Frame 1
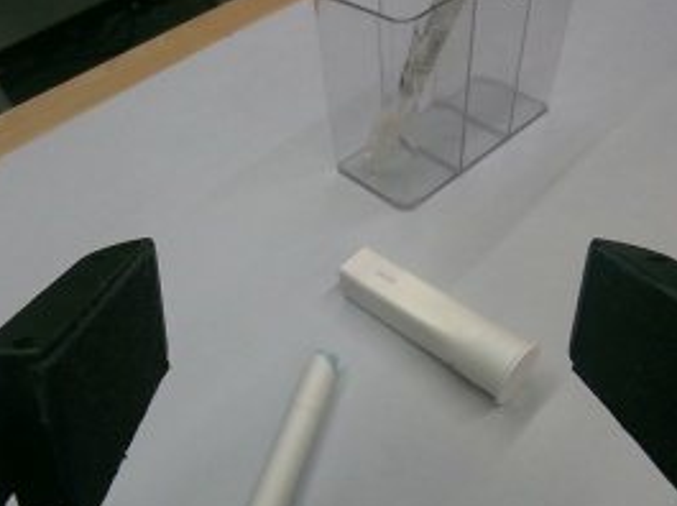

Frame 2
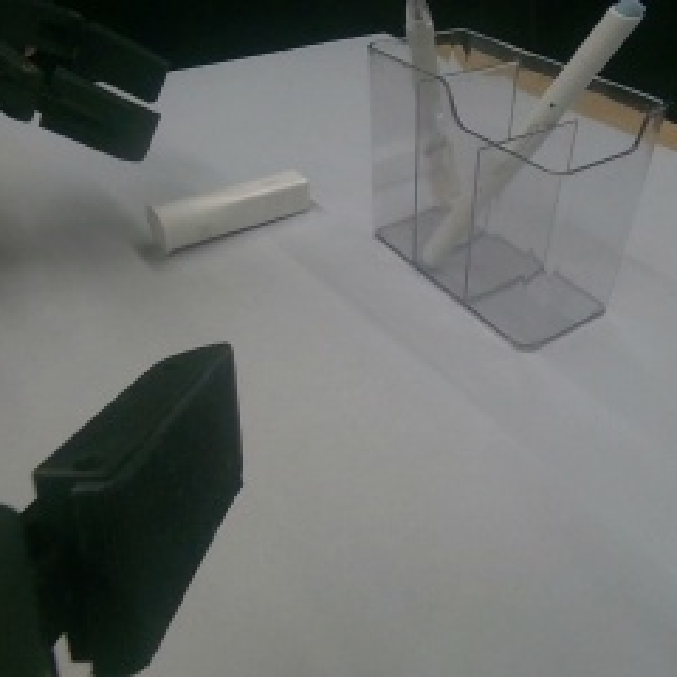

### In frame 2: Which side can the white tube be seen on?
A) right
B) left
B

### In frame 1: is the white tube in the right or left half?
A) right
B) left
A

